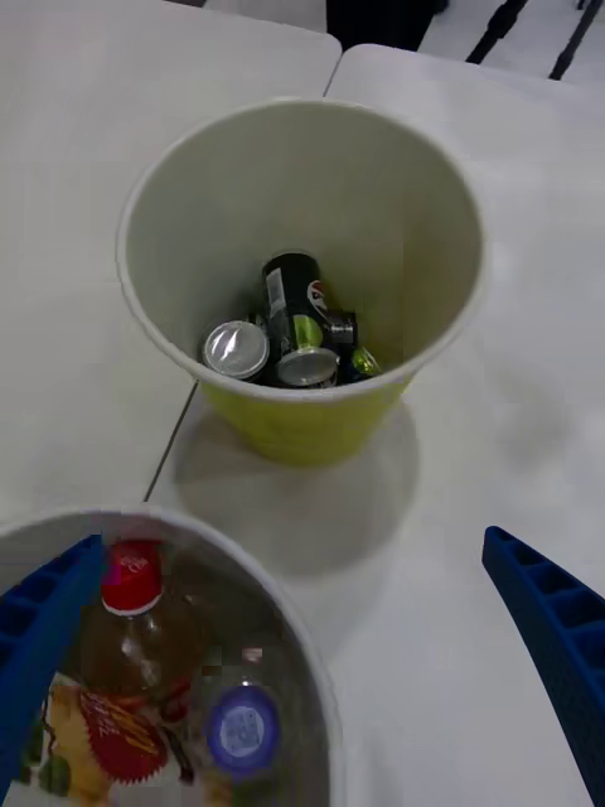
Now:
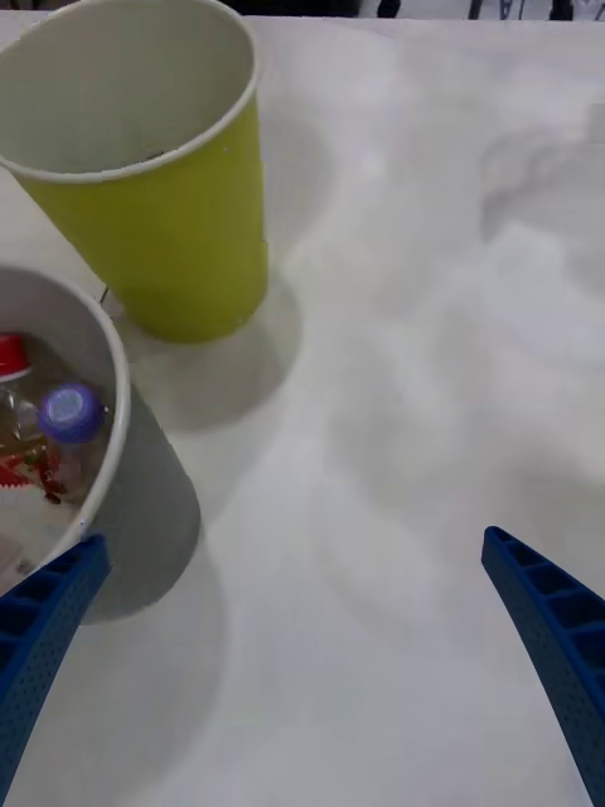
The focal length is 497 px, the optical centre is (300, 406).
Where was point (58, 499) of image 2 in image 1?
[193, 776]
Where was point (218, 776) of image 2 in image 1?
out of view
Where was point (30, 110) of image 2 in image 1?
[178, 222]
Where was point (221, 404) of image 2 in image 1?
[325, 549]
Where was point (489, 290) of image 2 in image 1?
out of view
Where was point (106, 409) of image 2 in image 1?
[278, 711]
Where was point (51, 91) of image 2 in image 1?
[202, 198]
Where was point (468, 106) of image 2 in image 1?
out of view
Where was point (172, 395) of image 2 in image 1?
[270, 528]
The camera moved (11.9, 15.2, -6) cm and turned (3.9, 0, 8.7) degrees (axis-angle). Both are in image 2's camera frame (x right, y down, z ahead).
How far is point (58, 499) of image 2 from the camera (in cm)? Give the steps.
Match in image 1: (193, 776)
Lens distortion: small
Corrected for the turn = (193, 776) rotated by (-3.9, 0, -8.7) degrees = (250, 844)
Disparity in y = 844 − 499 = 345 px
Pixels from centre = 844 − 406 = 438 px
Depth = (focal length × move down − pixels from centre × move ahead) ÷ disparity = (497 × 15.2 − 438 × (-6)) ÷ 345 = (7554.4 − (-2628)) ÷ 345 = 10182.4 ÷ 345 = 29.5 cm
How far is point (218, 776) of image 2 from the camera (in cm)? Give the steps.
Match in image 1: out of view, so can't triangulate
Estimated depth ≈ 35.5 cm
